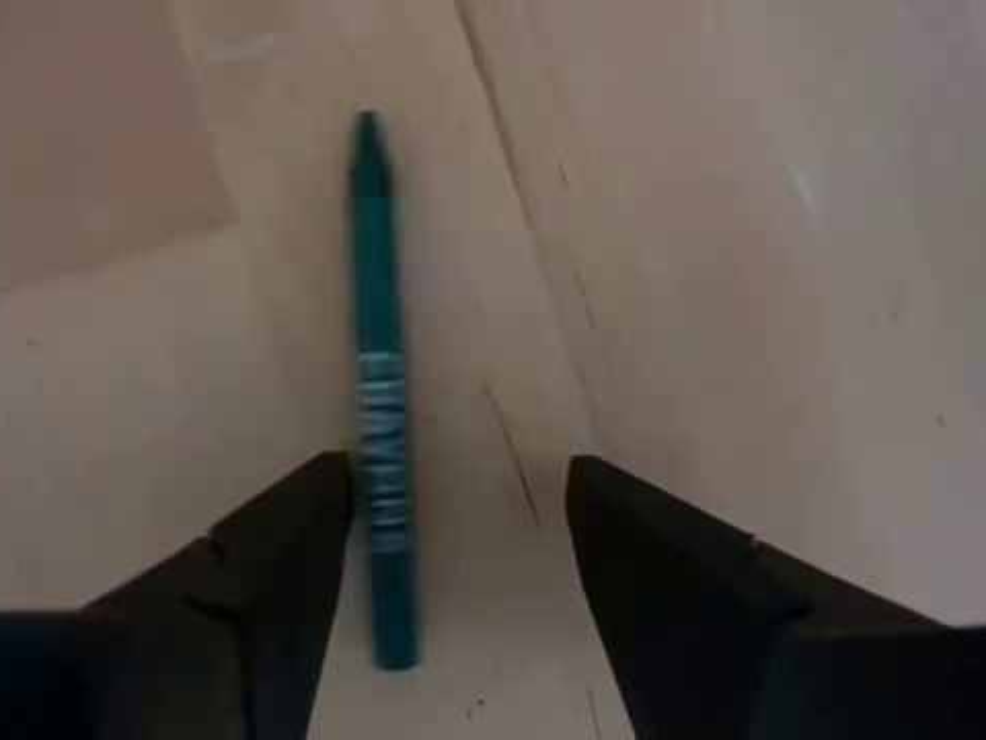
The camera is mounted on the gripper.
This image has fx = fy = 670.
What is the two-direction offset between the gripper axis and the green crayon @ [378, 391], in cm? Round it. left by 1 centimeter, up by 2 centimeters
